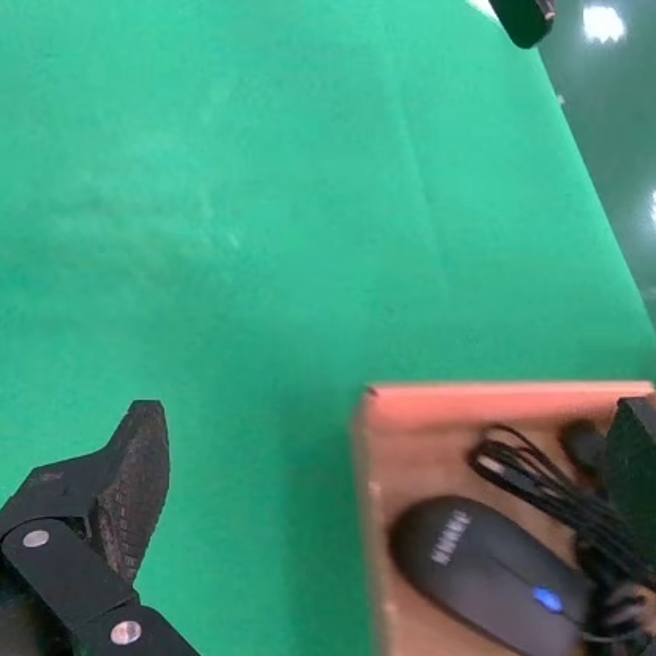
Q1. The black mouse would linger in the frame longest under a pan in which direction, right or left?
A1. right

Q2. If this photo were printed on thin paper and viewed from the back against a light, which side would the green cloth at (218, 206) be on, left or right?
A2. right

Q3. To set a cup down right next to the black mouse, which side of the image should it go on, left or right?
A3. right

